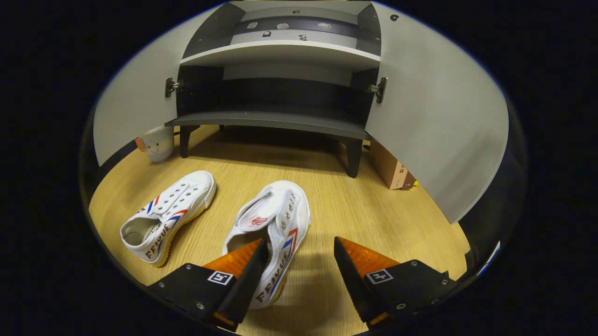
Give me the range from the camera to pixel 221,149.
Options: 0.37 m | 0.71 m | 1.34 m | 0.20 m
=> 0.37 m
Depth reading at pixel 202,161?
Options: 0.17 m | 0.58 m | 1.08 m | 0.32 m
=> 0.32 m
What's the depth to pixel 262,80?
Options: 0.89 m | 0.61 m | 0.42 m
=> 0.42 m
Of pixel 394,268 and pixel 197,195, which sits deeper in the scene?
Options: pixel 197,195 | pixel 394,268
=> pixel 197,195
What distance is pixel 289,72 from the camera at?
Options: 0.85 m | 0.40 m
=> 0.40 m
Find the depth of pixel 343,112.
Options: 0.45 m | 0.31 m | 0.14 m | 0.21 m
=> 0.45 m
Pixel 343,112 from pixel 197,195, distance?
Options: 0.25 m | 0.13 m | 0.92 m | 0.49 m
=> 0.49 m
